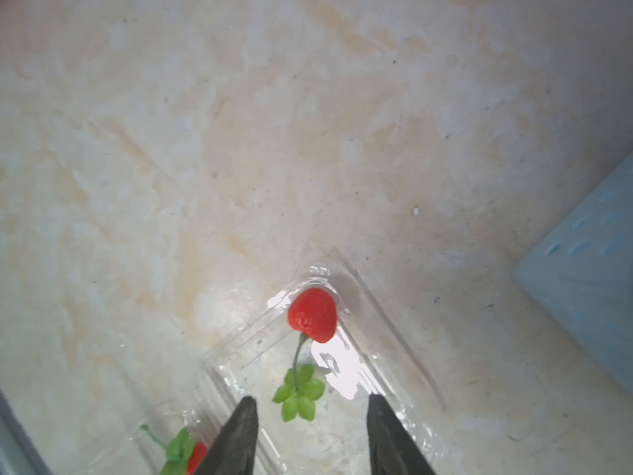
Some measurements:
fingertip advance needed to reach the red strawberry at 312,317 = 0.044 m
